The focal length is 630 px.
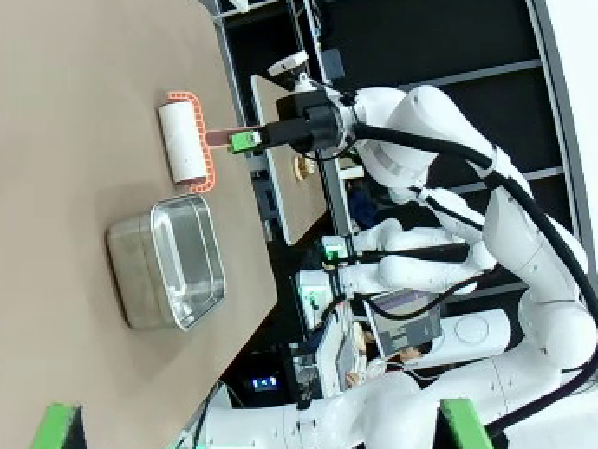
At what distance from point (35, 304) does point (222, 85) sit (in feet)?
2.576

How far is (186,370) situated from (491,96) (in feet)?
12.010

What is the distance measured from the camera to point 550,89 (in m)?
3.843

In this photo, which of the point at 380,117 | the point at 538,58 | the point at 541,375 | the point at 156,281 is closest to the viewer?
the point at 156,281

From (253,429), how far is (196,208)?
0.530 m

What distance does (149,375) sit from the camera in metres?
0.608

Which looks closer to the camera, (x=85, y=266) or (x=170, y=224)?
(x=85, y=266)

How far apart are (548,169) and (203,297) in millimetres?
3746

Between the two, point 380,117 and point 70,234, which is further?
point 380,117

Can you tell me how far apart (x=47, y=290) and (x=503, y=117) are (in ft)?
12.767

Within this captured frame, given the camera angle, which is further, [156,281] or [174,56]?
[174,56]

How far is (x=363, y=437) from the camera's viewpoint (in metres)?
1.042

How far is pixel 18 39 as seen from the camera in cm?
48.4

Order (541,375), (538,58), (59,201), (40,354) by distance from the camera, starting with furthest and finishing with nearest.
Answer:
(538,58), (541,375), (59,201), (40,354)

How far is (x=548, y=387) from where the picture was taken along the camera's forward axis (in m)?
0.867

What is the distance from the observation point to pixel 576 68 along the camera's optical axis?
12.090 ft

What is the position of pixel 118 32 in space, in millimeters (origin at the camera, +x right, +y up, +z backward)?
(-211, 230, -703)

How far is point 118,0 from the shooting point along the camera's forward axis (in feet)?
2.383

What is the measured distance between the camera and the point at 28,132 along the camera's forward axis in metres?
0.478

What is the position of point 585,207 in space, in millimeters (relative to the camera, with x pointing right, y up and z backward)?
(1880, 122, -3850)

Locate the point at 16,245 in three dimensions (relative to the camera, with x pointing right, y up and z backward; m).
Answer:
(-0.208, -0.015, -0.433)

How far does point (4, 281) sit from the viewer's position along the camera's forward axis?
0.408m

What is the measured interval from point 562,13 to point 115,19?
3.674 m
